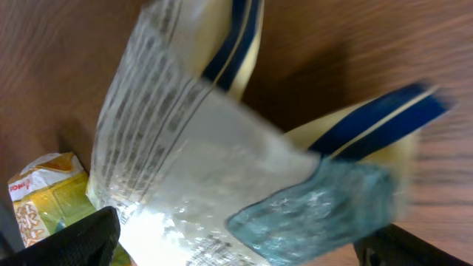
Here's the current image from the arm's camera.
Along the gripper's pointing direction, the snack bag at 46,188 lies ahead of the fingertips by 0.097 metres.
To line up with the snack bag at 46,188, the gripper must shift left.
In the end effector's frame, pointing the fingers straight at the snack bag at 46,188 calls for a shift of 0.166 metres left and 0.061 metres down.
